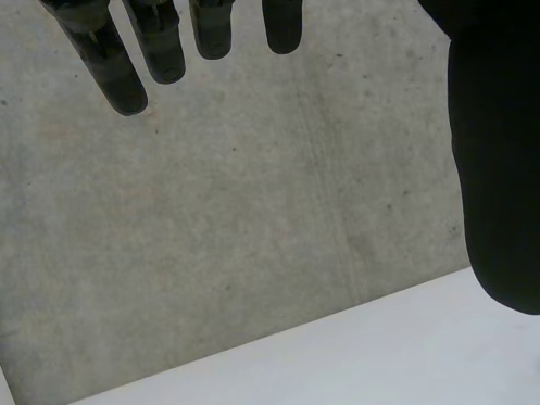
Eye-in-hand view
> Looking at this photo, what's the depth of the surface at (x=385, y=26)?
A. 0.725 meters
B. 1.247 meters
A
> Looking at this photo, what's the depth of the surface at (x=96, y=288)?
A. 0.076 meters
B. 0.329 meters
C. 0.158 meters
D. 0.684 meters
D
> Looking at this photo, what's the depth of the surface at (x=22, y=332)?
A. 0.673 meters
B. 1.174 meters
A
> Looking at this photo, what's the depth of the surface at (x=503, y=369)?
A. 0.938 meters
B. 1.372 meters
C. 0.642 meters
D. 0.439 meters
D
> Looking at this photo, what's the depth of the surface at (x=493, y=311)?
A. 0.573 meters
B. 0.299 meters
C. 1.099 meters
A
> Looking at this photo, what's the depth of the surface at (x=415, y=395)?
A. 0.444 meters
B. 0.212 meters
A
